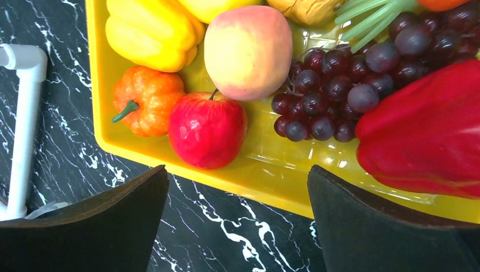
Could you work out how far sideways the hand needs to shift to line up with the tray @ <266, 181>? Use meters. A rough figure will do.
right by 0.03m
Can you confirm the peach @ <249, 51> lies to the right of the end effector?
yes
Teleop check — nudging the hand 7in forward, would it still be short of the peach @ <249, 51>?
no
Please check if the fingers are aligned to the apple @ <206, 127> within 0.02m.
no
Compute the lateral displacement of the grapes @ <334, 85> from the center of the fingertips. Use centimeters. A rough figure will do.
right by 8cm
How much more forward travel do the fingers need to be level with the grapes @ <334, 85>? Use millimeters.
approximately 64mm
